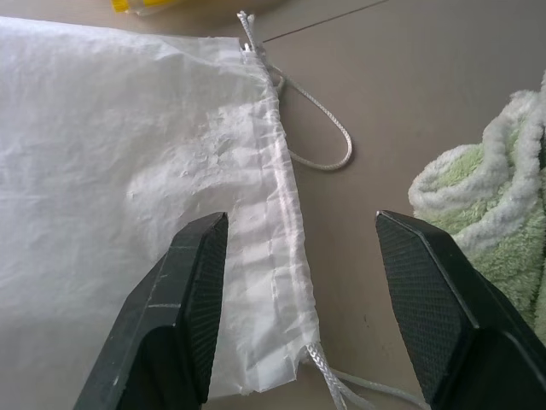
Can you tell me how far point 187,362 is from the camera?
0.203 feet

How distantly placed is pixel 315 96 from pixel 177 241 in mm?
194

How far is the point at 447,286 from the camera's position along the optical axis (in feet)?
0.209

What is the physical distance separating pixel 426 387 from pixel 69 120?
14.7cm

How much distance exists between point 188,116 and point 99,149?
0.150ft

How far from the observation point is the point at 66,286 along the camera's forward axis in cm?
9.9

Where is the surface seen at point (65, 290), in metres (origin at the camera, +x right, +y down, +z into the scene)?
(-0.062, 0.025, 0.098)

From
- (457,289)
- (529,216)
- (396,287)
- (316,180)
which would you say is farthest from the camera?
(316,180)

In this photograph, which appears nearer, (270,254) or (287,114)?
(270,254)

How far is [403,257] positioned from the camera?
8.3 cm

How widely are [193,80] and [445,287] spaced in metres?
0.151

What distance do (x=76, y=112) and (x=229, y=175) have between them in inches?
2.64

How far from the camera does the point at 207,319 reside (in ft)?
0.232

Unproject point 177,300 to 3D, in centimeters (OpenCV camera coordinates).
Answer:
(-1.8, 1.7, 6.2)

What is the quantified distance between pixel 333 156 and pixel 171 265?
16.1 centimetres

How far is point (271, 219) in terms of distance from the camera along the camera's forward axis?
150mm

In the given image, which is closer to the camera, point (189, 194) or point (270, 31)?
point (189, 194)

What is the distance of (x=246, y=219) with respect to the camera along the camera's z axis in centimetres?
14.9

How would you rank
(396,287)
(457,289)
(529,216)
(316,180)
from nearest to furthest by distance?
(457,289) < (396,287) < (529,216) < (316,180)

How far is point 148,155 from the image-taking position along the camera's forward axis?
14.2 centimetres

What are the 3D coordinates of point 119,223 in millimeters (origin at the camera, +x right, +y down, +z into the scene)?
(-55, 7, 119)

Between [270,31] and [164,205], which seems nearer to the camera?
[164,205]

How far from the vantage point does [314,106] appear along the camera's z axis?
0.236 m
